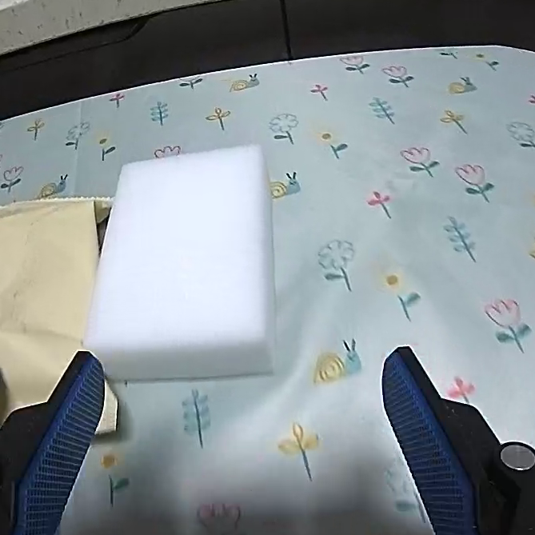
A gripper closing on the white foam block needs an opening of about 0.070 metres.
